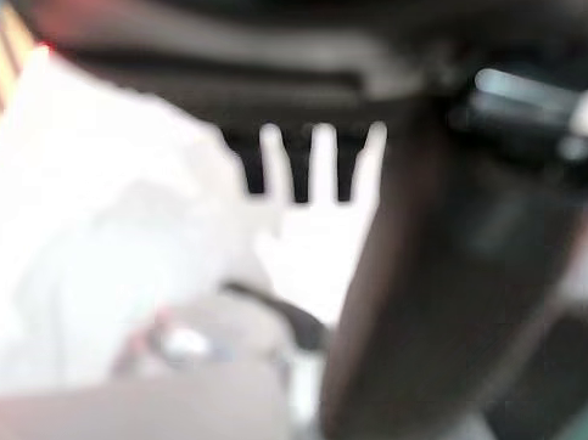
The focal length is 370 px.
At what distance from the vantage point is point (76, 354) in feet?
1.611

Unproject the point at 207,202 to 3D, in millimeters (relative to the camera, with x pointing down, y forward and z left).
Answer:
(-23, 505, 113)

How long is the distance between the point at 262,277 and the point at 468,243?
447 millimetres

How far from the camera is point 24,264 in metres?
0.508

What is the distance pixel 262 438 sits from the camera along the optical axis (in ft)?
0.546

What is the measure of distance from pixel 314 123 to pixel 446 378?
0.060 meters

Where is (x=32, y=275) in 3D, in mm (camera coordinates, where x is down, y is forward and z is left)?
(73, 506, 334)

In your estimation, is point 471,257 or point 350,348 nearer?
point 471,257

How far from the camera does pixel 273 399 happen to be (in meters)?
0.191

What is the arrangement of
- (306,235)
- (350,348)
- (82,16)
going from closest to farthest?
1. (82,16)
2. (350,348)
3. (306,235)

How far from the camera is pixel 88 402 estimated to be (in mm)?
143

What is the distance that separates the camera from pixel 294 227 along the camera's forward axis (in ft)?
1.620

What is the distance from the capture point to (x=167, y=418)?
0.495 ft

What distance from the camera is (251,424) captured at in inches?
6.63

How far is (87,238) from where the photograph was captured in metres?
0.507

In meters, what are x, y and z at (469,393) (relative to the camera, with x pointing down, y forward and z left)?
(0.039, 0.077, -0.039)

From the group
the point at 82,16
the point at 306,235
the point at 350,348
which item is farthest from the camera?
the point at 306,235

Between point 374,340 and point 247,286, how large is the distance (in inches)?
16.48

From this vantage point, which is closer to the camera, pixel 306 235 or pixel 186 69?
pixel 186 69

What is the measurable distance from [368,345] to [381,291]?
0.061 ft

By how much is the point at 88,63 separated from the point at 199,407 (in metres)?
0.153

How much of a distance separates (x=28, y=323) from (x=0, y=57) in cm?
35.5

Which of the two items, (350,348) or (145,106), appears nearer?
(350,348)
